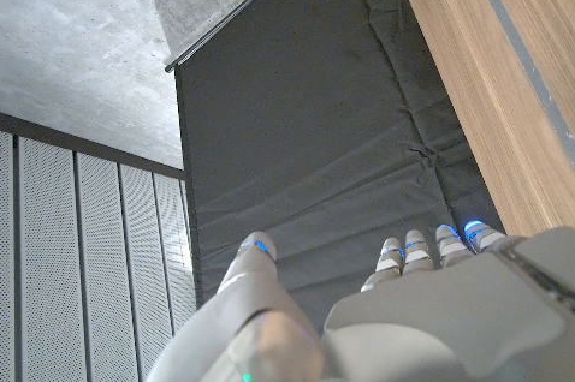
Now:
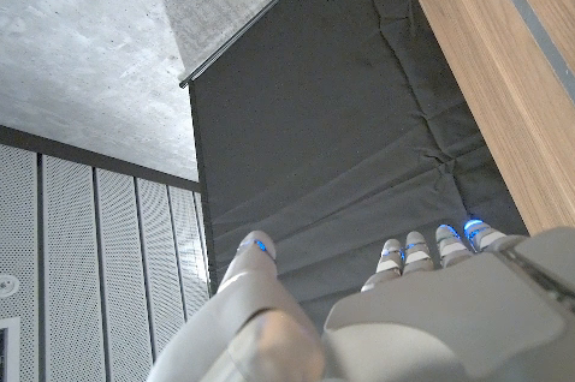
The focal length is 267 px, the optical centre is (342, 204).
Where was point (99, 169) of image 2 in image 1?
[80, 154]
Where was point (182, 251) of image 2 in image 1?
[168, 240]
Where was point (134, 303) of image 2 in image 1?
[116, 290]
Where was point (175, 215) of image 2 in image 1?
[160, 203]
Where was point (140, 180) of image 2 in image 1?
[124, 167]
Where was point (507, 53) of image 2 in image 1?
[483, 49]
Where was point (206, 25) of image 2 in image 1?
[193, 9]
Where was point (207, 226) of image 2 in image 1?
[191, 214]
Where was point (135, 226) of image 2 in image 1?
[117, 213]
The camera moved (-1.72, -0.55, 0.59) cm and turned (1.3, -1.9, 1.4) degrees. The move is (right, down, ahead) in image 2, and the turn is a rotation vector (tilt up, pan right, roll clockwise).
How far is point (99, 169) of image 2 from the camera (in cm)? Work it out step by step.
Same point in image 1: (80, 154)
Lens distortion: small
Corrected for the turn = (80, 154) rotated by (-1.3, 1.9, -1.4) degrees = (97, 168)
Parallax in x = 97 - 99 = -2 px, too small to triangulate
Depth: about 139.9 cm
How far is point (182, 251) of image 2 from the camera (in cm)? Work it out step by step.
Same point in image 1: (168, 240)
Lens distortion: small
Corrected for the turn = (168, 240) rotated by (-1.3, 1.9, -1.4) degrees = (181, 249)
Parallax in y = 249 - 251 = -2 px, too small to triangulate
Depth: about 168.9 cm
